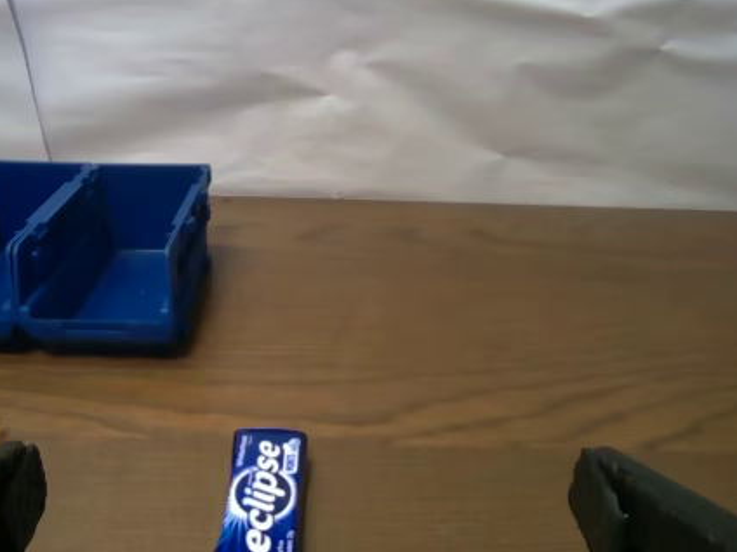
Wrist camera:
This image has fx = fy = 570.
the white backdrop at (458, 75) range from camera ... 0.55 m
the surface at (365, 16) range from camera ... 0.51 m
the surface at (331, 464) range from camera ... 0.31 m
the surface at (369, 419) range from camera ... 0.34 m
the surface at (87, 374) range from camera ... 0.35 m
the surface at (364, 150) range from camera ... 0.58 m
